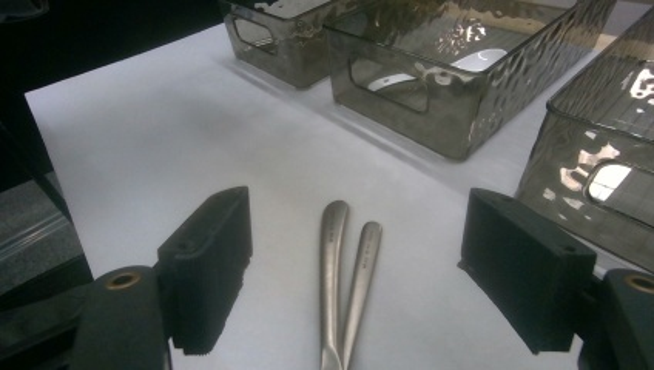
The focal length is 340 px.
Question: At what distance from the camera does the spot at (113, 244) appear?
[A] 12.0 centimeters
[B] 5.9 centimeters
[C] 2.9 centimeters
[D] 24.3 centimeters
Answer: D

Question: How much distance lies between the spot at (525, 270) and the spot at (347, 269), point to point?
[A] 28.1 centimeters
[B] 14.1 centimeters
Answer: B

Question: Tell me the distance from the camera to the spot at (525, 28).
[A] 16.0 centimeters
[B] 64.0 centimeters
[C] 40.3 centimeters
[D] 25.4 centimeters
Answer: C

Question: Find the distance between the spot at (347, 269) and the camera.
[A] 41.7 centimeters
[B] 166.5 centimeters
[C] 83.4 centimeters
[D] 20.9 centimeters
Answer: D

